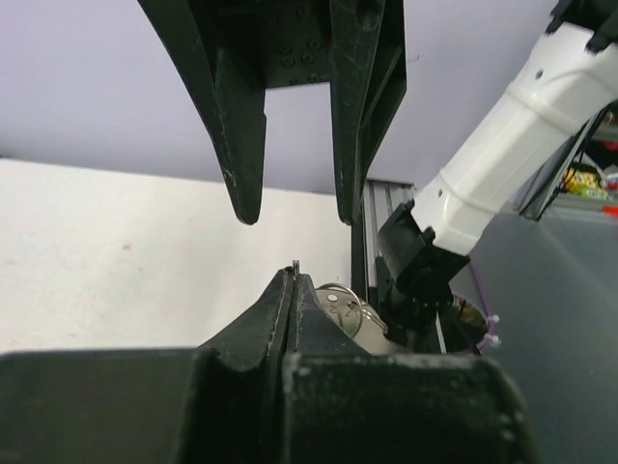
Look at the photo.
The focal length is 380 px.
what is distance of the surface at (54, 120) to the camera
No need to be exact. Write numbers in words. sixty-seven centimetres
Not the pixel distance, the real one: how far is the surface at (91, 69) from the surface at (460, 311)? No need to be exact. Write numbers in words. sixty-eight centimetres
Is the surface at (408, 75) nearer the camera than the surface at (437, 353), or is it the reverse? the surface at (437, 353)
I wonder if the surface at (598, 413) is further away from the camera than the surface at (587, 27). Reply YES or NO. YES
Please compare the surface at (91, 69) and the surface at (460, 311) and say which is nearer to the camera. the surface at (460, 311)
